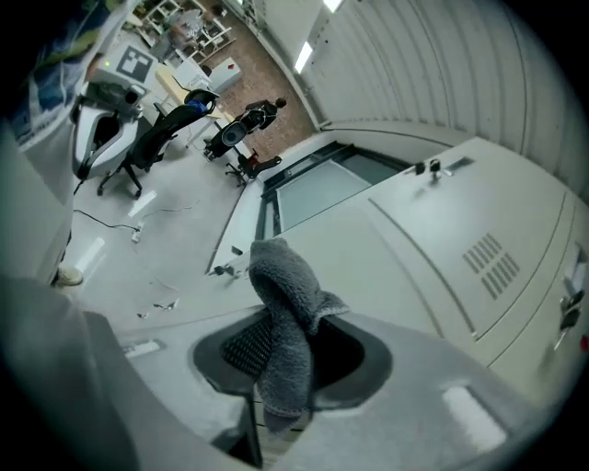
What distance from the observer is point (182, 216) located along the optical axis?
4.308 ft

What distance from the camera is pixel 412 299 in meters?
0.110

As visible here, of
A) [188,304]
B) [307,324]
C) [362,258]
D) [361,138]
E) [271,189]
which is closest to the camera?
[307,324]

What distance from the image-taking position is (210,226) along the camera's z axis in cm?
165.8

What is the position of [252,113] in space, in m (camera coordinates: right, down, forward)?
(-0.717, -2.040, 1.822)

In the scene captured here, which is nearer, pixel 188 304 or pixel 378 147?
pixel 188 304

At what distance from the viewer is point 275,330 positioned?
0.080 meters

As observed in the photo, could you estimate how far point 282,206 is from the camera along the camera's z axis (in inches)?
89.66

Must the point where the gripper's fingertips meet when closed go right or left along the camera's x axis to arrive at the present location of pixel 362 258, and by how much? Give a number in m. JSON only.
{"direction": "right", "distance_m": 0.096}

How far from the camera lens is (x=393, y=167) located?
1549mm

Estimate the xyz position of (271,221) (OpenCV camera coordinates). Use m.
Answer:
(-0.434, -0.264, 2.519)

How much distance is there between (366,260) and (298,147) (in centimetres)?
403.0

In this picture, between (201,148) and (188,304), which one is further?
(201,148)

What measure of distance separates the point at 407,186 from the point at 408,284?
0.189 meters

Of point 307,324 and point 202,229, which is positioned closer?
point 307,324

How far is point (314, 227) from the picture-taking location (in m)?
0.267

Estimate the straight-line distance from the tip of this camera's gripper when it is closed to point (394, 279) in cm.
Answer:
12.2

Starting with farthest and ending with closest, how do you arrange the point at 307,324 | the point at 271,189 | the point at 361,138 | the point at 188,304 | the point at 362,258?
the point at 271,189 > the point at 361,138 > the point at 188,304 > the point at 362,258 > the point at 307,324

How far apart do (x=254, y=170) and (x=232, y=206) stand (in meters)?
1.169

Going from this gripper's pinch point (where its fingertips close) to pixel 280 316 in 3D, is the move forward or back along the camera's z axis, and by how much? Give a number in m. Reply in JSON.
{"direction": "back", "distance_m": 0.024}

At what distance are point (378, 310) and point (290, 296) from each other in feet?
0.354

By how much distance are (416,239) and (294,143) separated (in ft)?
15.243

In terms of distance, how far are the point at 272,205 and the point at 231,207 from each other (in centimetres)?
87.9

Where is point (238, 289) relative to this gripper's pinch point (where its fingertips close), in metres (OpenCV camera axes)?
(-0.106, 0.055, 0.150)

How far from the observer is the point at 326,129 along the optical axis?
3.387 metres

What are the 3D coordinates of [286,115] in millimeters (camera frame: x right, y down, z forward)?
(-265, -3584, 3373)

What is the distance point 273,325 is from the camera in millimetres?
82
